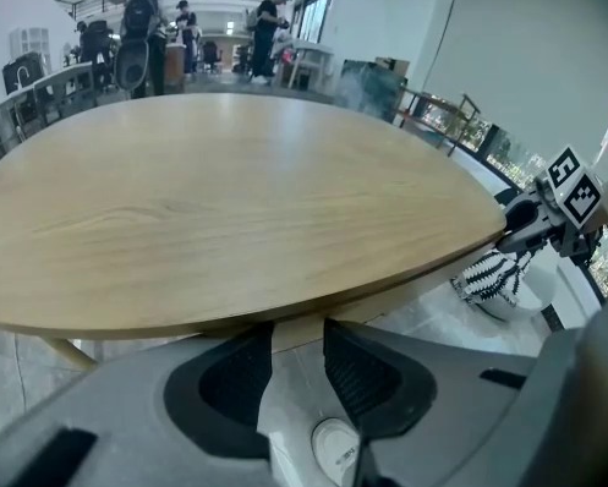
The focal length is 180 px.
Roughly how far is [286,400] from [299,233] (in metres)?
0.461

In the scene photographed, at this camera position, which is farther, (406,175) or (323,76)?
(323,76)

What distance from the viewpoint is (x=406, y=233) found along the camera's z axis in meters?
0.111

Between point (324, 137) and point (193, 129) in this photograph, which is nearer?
point (193, 129)

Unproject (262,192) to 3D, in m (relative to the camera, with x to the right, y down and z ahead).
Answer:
(-0.025, -0.030, 0.107)

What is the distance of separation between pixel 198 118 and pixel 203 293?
23.5cm

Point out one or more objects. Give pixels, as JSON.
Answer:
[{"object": "white shoe", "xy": [339, 447]}]

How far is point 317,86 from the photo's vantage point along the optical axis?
2394 mm

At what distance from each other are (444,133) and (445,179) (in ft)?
4.699

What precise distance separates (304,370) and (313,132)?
0.502m

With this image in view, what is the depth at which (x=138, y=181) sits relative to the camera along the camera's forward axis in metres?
0.091

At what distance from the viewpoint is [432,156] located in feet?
1.006

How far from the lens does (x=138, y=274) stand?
5.8 cm

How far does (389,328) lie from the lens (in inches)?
21.01

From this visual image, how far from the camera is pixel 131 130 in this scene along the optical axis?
0.139 m

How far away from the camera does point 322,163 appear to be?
0.150m

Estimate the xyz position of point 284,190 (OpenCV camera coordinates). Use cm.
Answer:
(-1.2, -3.3, 11.3)

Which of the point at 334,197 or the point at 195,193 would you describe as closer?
the point at 195,193
